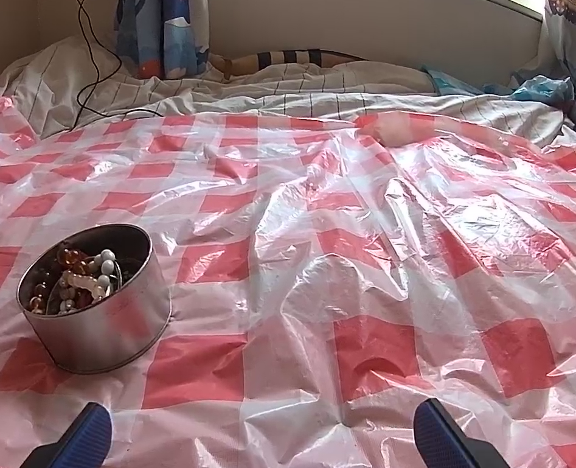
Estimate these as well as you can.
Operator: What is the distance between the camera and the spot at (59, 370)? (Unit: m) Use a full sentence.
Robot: The spot at (59, 370) appears at a camera distance of 0.185 m.
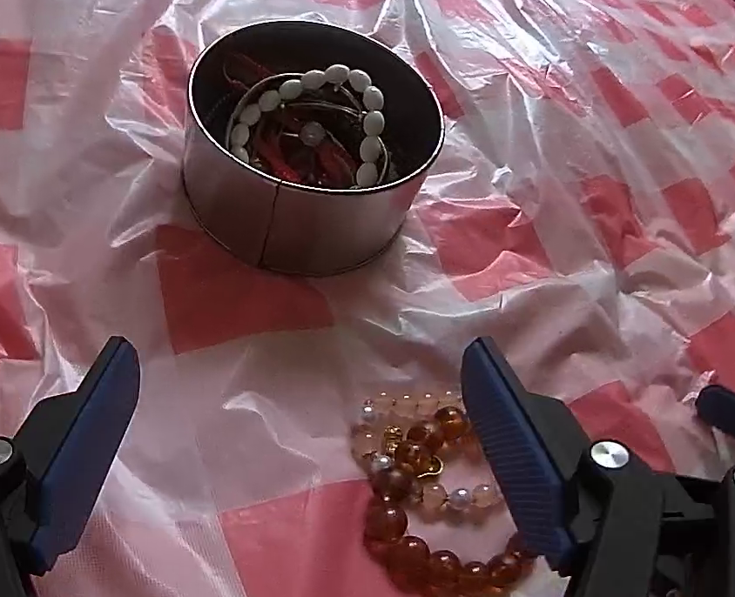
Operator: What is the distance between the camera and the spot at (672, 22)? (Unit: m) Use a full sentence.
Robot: The spot at (672, 22) appears at a camera distance of 0.599 m.
